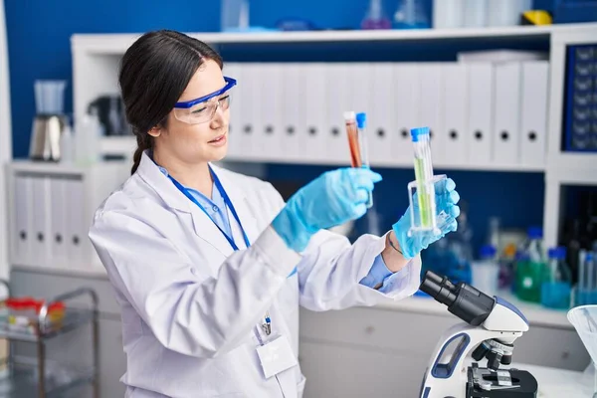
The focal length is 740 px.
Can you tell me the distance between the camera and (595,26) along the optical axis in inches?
83.6

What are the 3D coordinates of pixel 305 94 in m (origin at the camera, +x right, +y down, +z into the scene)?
(0.02, -0.35, 2.46)

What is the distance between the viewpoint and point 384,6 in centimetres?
260

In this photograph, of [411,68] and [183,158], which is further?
[411,68]

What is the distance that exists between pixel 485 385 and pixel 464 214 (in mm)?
1091

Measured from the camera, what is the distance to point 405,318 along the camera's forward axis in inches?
87.4

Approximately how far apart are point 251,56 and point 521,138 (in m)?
1.10

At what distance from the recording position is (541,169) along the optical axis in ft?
7.36

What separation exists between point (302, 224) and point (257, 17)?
5.86 feet

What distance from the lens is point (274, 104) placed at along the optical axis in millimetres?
2508

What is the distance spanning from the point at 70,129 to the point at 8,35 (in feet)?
2.36

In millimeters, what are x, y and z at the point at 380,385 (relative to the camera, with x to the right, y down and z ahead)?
(252, 573, 2266)

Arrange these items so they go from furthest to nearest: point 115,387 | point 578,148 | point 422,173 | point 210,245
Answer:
point 115,387, point 578,148, point 210,245, point 422,173

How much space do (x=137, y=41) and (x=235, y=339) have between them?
643mm

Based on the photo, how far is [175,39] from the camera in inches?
58.6

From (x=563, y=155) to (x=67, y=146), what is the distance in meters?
1.74

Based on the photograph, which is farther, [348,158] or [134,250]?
[348,158]

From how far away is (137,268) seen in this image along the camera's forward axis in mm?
1340

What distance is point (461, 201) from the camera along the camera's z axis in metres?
2.57

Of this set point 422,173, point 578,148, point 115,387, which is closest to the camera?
point 422,173

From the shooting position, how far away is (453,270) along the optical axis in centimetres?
237

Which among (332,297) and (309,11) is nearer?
(332,297)

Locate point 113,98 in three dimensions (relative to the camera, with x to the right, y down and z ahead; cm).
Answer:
(-70, -38, 280)
